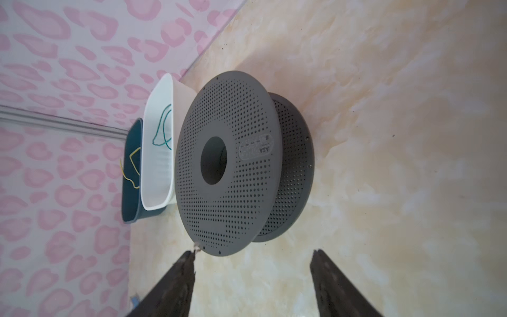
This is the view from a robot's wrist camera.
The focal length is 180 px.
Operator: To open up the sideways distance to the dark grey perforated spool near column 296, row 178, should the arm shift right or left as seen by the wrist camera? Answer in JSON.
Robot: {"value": "left"}
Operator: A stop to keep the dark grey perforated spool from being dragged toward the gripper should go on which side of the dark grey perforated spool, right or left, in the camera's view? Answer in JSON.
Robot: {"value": "left"}
